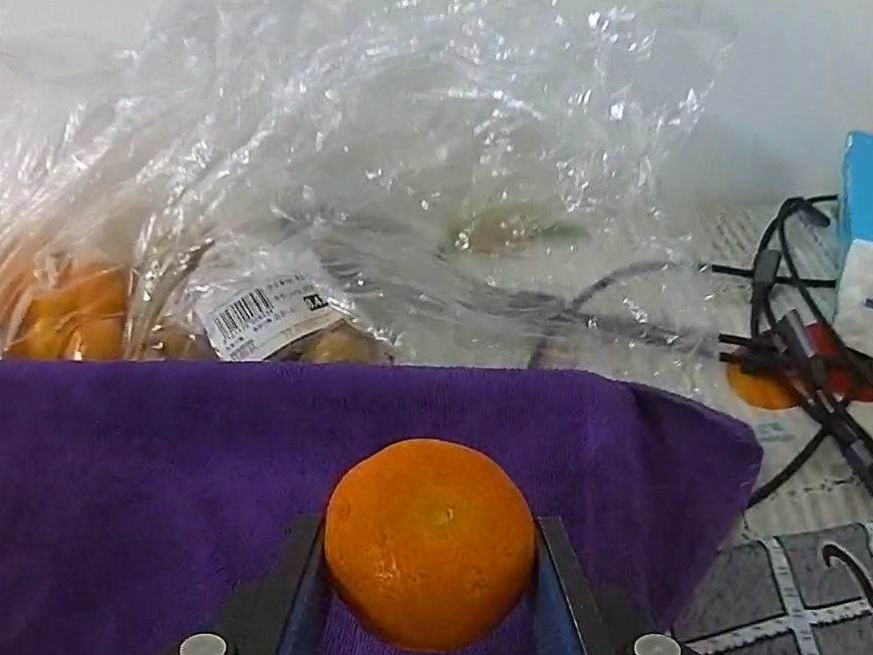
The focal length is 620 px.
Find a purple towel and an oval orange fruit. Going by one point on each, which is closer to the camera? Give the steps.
Purple towel: at (88, 509), depth ≈ 21.2 cm
Oval orange fruit: at (426, 527), depth ≈ 9.9 cm
Depths: 9.9 < 21.2
Closer: oval orange fruit
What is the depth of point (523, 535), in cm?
10.4
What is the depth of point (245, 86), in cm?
25.2
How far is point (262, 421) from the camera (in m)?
0.212
